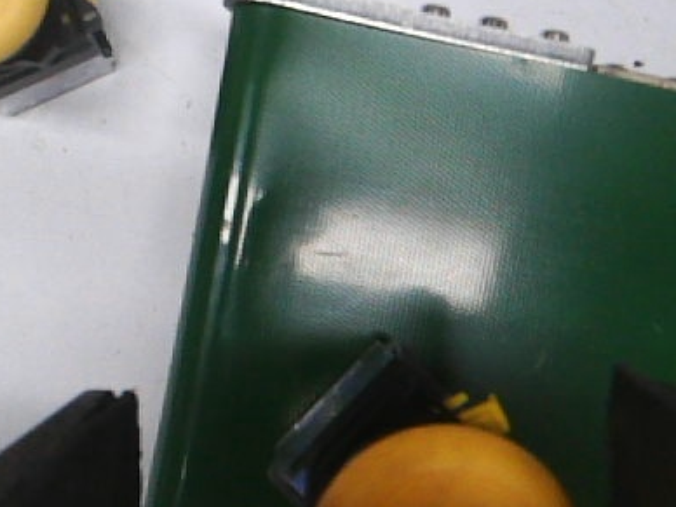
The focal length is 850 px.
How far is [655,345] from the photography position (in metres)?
0.190

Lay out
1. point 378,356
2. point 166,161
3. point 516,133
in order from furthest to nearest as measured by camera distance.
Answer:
1. point 166,161
2. point 516,133
3. point 378,356

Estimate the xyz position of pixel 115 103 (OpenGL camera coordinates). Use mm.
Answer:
(-63, 43, -247)

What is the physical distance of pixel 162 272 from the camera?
0.250 meters

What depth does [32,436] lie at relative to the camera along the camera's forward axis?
10.0 cm

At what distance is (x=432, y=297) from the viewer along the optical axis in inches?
7.32

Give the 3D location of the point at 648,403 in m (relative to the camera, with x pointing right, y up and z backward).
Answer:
(0.040, -0.019, -0.109)

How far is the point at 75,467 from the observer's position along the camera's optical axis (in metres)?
0.100

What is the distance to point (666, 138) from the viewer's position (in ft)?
0.617

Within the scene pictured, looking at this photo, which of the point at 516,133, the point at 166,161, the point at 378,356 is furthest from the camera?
the point at 166,161

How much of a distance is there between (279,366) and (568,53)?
0.305ft

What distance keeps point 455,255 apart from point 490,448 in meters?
0.066

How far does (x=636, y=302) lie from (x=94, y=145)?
15.4 centimetres

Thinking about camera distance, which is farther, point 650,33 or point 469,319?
point 650,33

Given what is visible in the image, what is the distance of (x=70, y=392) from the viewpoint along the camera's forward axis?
0.249 m

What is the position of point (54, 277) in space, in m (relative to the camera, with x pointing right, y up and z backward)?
(-0.080, -0.007, -0.247)

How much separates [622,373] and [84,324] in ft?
0.564

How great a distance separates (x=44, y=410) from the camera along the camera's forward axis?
0.249m

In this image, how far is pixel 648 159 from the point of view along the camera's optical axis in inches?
7.40

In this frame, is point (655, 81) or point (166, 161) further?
point (166, 161)

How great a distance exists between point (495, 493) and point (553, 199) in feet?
0.274

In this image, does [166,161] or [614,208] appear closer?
[614,208]

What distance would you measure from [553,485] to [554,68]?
96 millimetres
